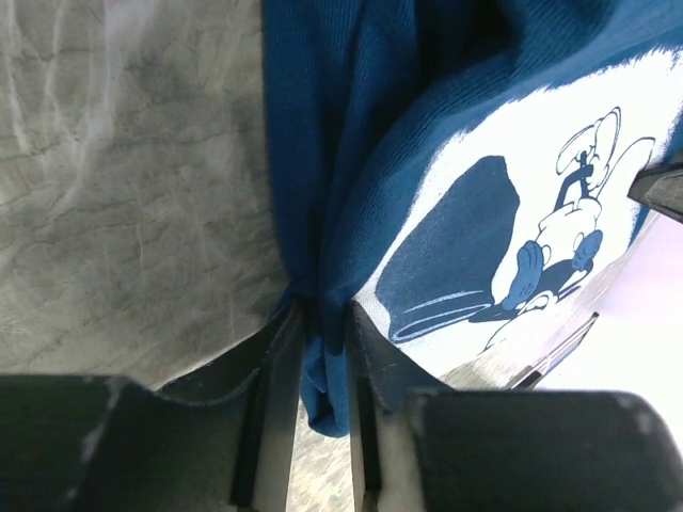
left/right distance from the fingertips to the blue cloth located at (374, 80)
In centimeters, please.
Maybe 1.4 cm to the right.

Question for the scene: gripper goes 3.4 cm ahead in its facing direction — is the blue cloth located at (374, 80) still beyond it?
no

